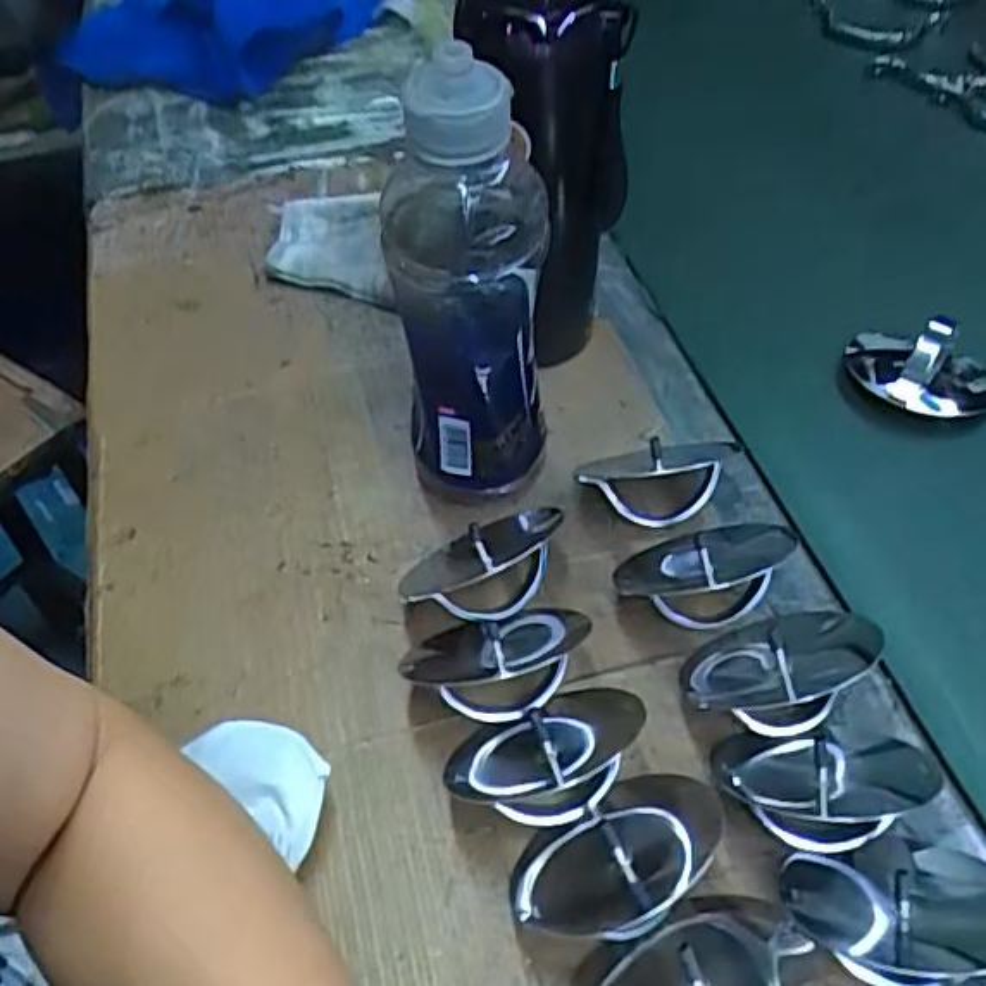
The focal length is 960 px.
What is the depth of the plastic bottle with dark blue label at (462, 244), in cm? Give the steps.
Edge pixels: (462, 41), (462, 498)
True span ~ 20.7 cm
Apparent span = 498 - 41 = 457 px
Distance = focal length * true span / apparent span = 960 * 20.7 / 457 = 43.5 cm
